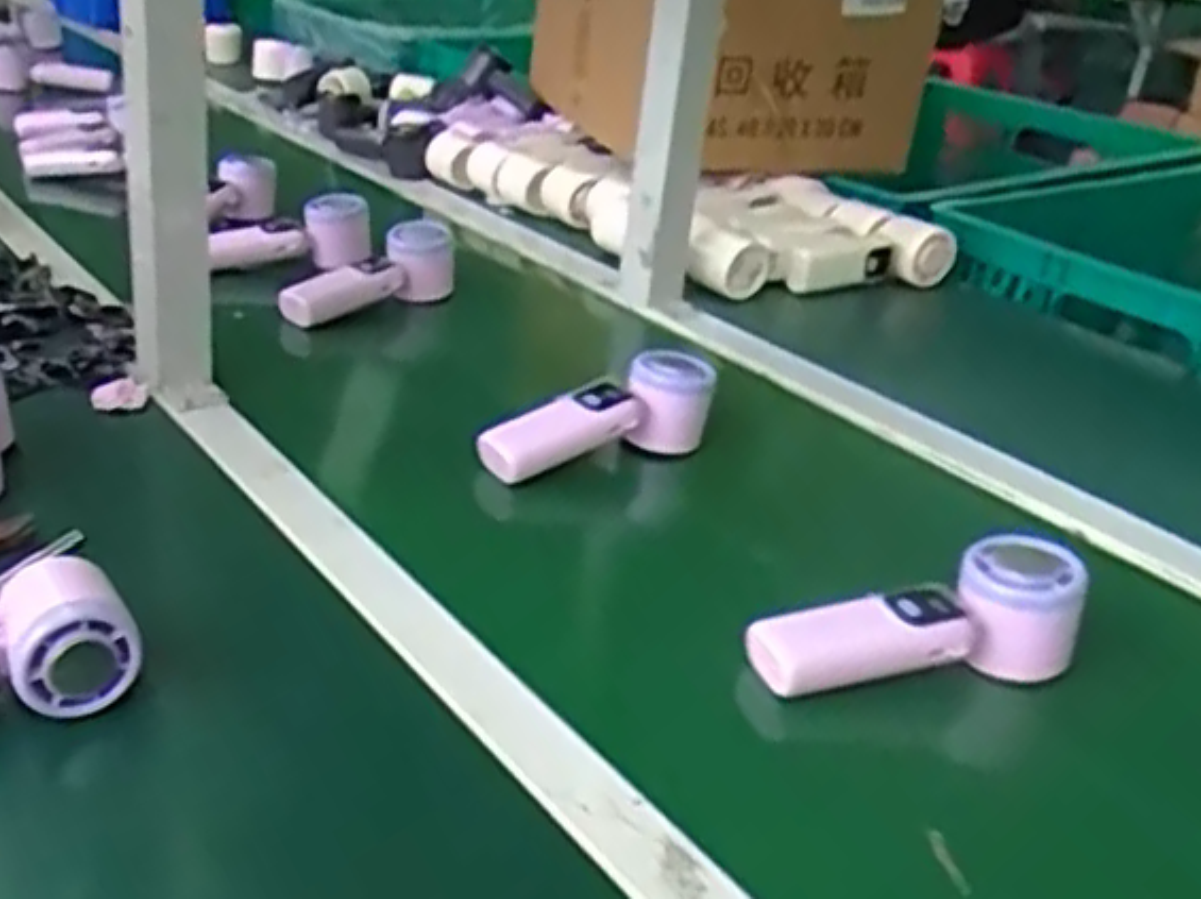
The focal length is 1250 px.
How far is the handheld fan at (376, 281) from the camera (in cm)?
108.1
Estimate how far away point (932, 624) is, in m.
0.600
